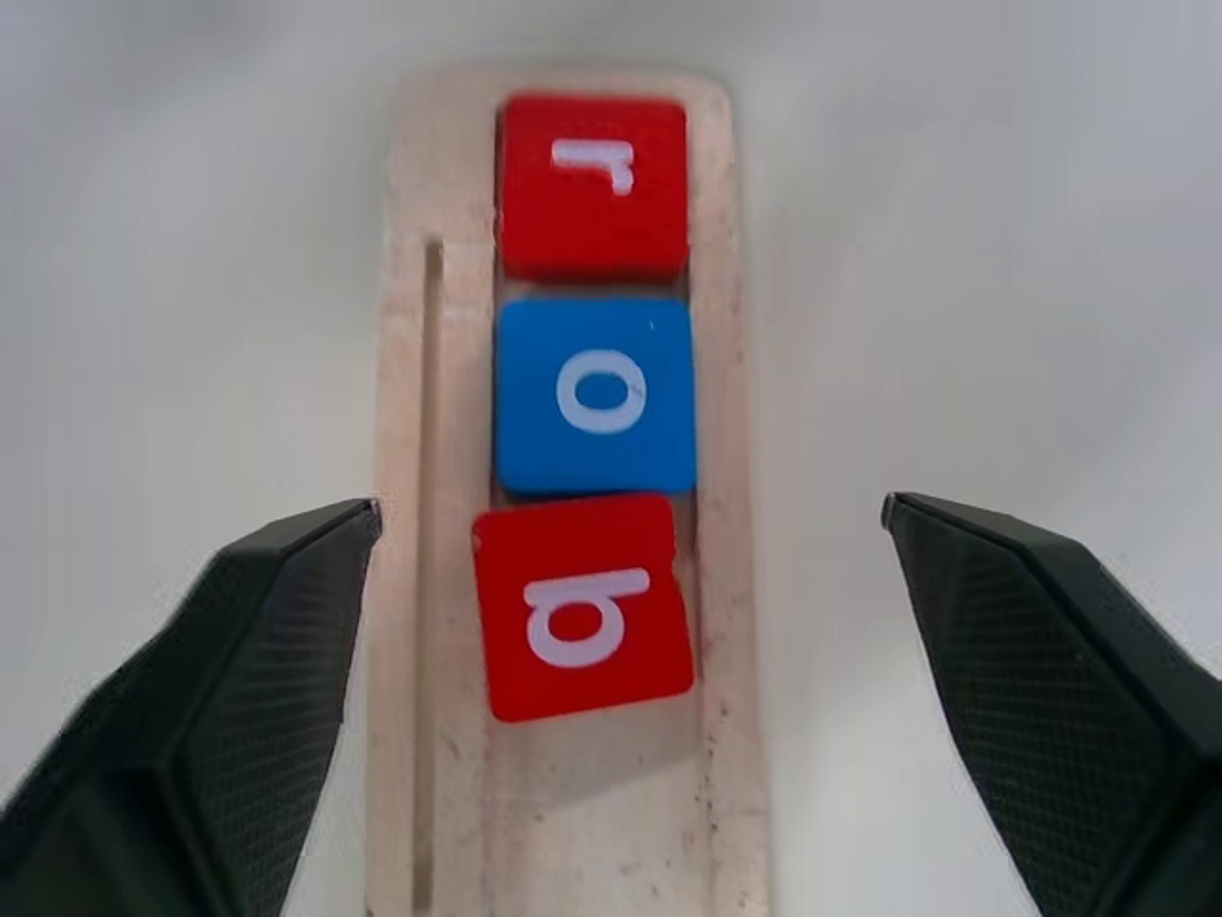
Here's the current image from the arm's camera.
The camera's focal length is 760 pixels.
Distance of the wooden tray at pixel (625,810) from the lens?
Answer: 11.8 centimetres
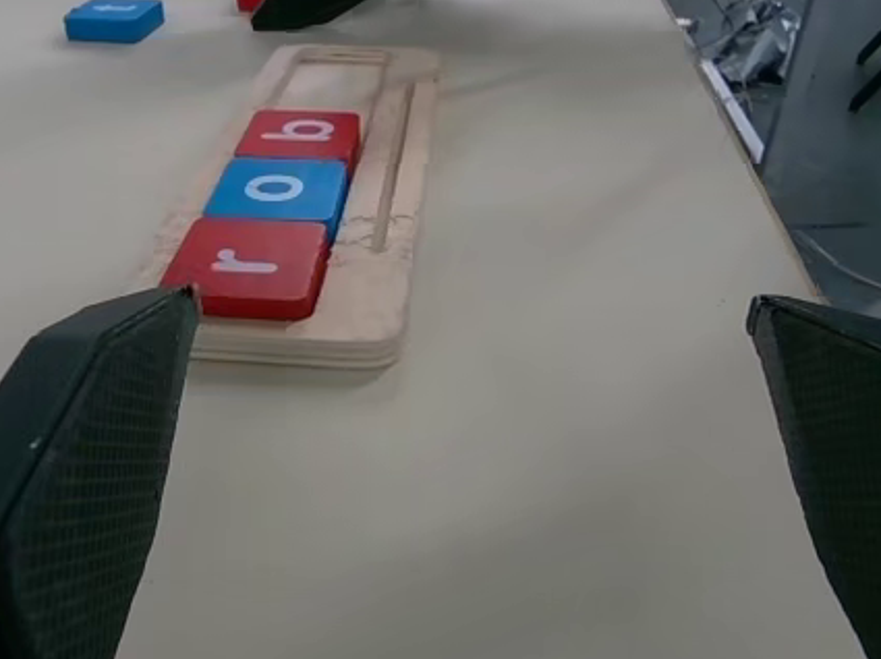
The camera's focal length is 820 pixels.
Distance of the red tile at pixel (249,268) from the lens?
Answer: 16.3 centimetres
